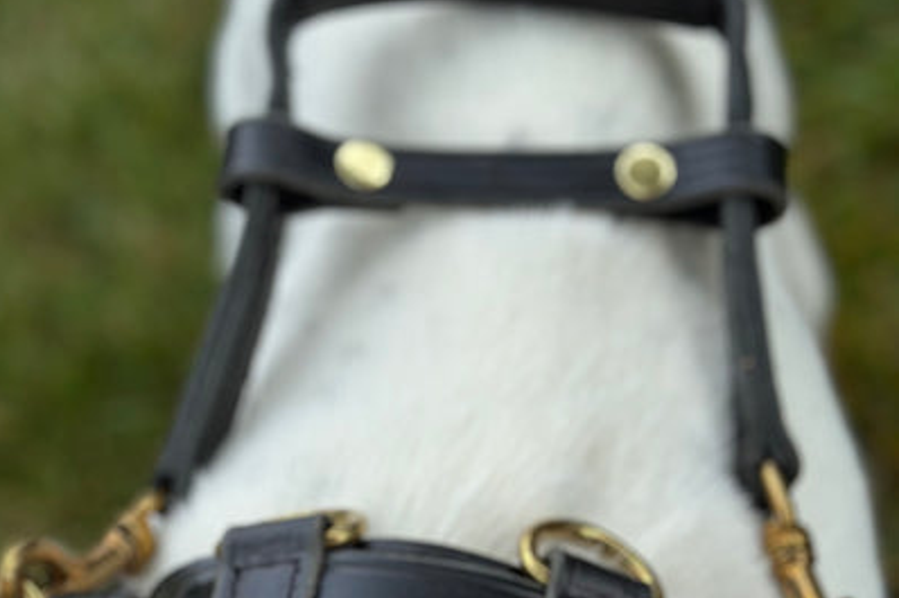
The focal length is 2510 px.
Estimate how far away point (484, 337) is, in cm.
74.1
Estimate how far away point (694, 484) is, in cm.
71.8
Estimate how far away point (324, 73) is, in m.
0.869
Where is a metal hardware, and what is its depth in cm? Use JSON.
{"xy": [791, 553], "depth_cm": 69.1}
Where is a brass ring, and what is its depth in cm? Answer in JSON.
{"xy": [592, 544], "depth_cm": 68.1}
